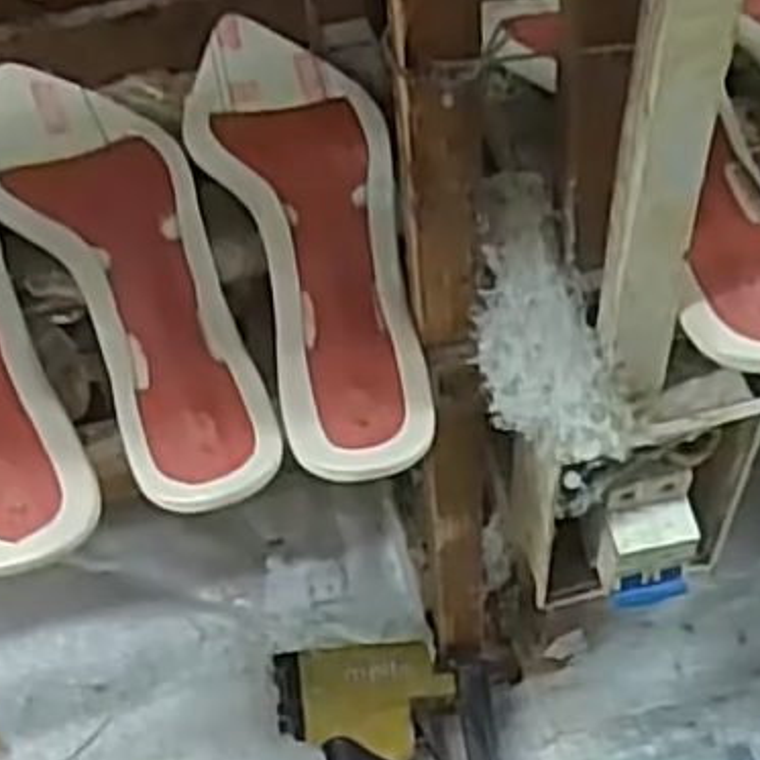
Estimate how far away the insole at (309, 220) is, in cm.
53.0
